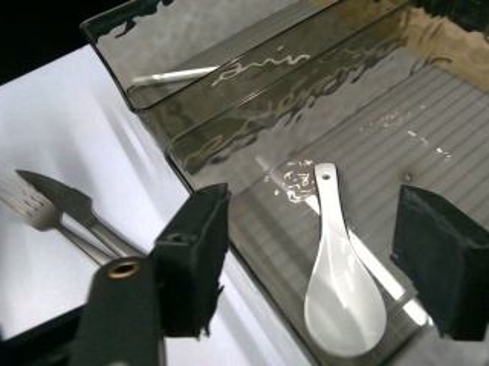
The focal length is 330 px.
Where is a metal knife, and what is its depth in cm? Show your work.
Location: (71, 202)
Endpoints: (74, 219), (91, 199)
Size in the image = sqrt((91 - 74)^2 + (219 - 199)^2) = 26 px
Physical size ≈ 2.0 cm
Distance from the camera = focal length * physical size / size in the image = 330 * 2.0 / 26 = 25.4 cm
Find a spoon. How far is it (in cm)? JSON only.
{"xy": [346, 317], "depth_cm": 17.6}
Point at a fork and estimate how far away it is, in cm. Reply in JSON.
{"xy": [16, 192], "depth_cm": 29.4}
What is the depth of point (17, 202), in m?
0.29
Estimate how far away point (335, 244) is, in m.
0.21
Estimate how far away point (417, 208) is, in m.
0.09
